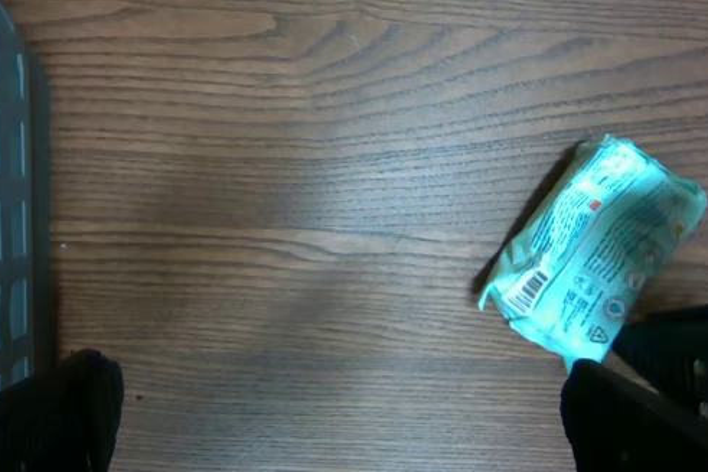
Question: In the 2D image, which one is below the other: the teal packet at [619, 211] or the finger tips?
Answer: the finger tips

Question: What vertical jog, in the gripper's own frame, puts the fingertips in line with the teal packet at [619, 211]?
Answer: 36 millimeters down

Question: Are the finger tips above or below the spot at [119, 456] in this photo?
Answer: above

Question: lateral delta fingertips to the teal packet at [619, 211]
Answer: 151 millimeters to the right

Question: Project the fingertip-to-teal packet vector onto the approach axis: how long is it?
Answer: approx. 154 millimeters

